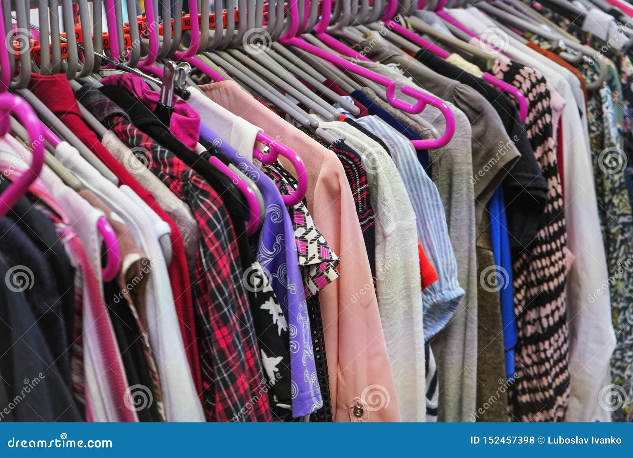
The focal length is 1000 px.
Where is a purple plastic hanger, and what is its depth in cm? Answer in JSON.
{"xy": [245, 192], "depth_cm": 159.1}
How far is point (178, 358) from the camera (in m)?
1.52
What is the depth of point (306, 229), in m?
1.66
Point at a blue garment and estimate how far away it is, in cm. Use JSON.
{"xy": [281, 280], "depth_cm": 166.0}
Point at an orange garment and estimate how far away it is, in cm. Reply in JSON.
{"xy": [563, 64], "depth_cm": 212.0}
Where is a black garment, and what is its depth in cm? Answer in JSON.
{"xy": [264, 319], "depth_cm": 161.4}
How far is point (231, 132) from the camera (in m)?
1.73
